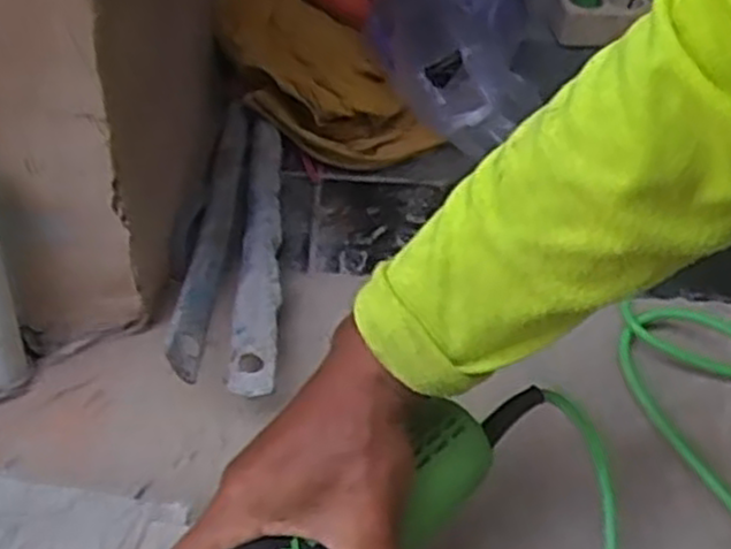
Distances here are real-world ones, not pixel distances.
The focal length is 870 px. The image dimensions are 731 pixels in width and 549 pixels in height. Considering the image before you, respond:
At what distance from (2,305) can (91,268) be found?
0.178 feet

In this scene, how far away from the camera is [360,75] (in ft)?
2.366

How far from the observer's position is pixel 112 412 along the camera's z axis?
55.7 cm

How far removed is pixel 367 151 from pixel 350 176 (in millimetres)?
26

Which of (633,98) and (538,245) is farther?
(538,245)

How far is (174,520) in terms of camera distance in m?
0.466

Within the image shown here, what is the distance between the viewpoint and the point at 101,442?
548mm

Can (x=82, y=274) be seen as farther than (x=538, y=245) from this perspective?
Yes

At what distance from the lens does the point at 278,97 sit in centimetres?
67.8

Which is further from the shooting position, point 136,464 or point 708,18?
point 136,464

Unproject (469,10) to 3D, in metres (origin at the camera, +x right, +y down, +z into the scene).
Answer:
(0.085, -0.216, 0.702)

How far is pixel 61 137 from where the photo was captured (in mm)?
472

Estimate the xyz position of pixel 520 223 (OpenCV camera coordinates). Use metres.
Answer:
(0.062, -0.020, 0.345)

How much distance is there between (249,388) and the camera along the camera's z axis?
1.775 feet

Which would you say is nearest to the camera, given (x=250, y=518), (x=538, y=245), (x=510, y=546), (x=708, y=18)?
(x=708, y=18)

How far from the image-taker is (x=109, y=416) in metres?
0.556

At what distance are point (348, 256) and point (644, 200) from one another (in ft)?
1.113

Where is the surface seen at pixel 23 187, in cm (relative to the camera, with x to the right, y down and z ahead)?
(-19.2, -4.9, 49.4)

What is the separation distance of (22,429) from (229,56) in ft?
1.115

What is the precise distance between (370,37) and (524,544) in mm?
449

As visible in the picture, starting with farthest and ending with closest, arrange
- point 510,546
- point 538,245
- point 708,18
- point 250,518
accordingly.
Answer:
point 510,546
point 250,518
point 538,245
point 708,18

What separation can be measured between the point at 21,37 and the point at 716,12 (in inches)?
12.68

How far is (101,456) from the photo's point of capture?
1.787 feet
